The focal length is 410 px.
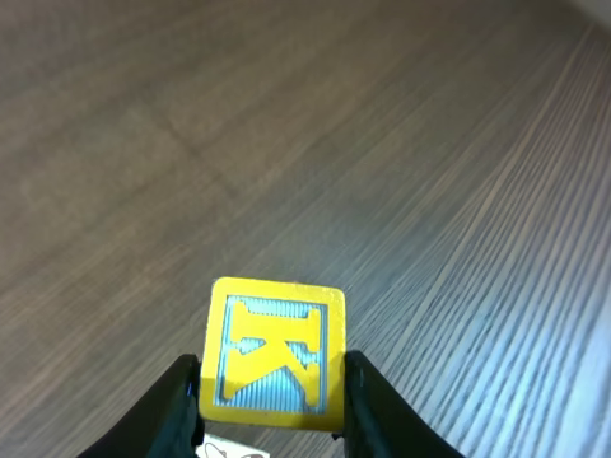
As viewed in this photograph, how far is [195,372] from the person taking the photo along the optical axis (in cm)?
8.6

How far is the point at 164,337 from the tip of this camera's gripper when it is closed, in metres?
0.130

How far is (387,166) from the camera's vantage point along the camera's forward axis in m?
0.306

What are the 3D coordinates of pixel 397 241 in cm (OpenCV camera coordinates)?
(6.0, 0.8, 27.9)

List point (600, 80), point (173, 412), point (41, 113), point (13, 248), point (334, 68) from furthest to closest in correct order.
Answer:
point (600, 80) > point (334, 68) > point (41, 113) > point (13, 248) > point (173, 412)

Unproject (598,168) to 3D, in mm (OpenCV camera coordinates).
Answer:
(258, -53, 384)

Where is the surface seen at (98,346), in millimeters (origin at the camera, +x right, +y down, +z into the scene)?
(-101, 58, 194)

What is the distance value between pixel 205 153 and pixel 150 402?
213 mm

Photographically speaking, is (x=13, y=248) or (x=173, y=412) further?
(x=13, y=248)

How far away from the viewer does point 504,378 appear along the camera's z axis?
25.9 centimetres

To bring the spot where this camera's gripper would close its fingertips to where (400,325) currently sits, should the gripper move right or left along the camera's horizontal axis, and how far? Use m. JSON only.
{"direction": "right", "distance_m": 0.065}

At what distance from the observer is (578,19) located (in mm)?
504

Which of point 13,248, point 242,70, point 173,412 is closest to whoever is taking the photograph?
point 173,412

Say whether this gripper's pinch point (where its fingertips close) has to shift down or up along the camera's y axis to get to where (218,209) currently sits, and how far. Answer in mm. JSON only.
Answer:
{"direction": "up", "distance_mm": 46}

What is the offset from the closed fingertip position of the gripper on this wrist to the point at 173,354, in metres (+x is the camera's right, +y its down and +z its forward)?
(-0.058, 0.029, 0.109)

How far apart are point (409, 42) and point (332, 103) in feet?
0.402

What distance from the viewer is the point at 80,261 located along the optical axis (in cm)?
20.8

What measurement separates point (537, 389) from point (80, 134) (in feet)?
1.049

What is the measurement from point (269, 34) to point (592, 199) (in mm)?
300

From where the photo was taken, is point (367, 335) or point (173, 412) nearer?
point (173, 412)

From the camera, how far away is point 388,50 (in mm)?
368

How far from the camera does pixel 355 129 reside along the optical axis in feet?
1.026

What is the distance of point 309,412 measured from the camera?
0.274 feet

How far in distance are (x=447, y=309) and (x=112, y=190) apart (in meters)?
0.217

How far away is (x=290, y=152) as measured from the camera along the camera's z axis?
11.16 inches

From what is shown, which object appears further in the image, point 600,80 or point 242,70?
point 600,80

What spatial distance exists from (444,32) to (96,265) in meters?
0.377
